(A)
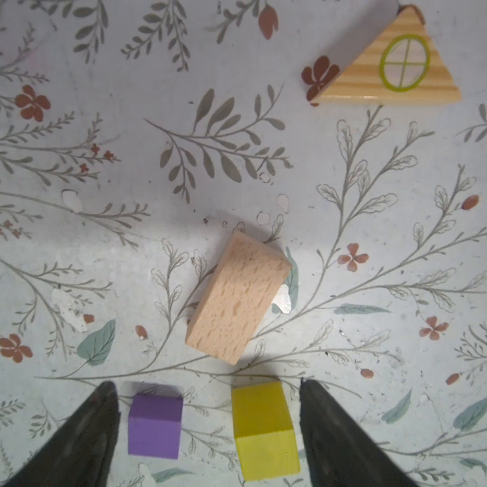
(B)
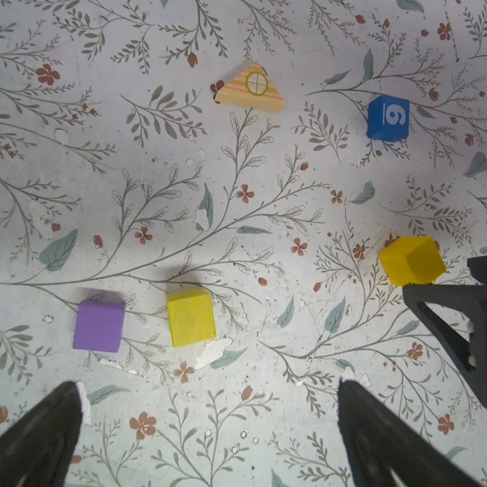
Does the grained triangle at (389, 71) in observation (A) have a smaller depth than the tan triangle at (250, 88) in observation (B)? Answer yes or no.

yes

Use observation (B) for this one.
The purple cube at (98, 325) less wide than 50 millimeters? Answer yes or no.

yes

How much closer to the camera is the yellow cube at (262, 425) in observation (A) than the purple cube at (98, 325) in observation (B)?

49 millimeters

